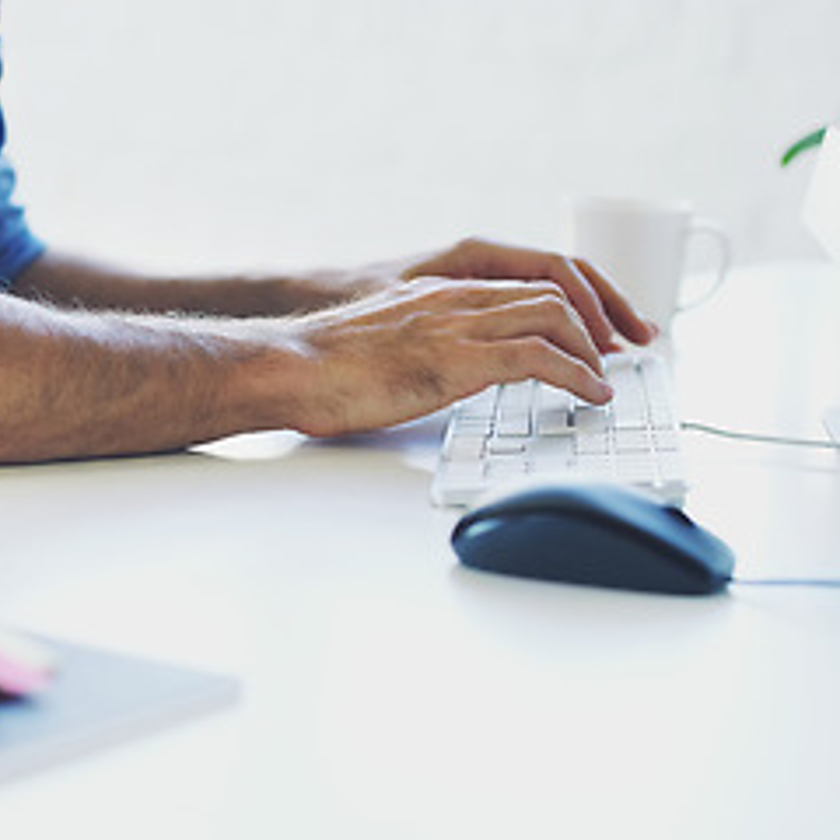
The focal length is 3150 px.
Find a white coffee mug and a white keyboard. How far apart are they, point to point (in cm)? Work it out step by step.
White coffee mug: at (645, 250), depth ≈ 193.2 cm
White keyboard: at (565, 435), depth ≈ 145.2 cm
Offset across the image ≈ 17.0 cm
Depth offset = 193.2 - 145.2 = 48.0 cm
Distance = √(offset across the image² + depth offset²) = √(17.0² + 48.0²) = 50.9 cm
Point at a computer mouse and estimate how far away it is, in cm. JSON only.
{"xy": [593, 540], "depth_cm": 119.6}
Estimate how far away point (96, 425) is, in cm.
144.5
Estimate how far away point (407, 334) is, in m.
1.504
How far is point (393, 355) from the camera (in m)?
1.497
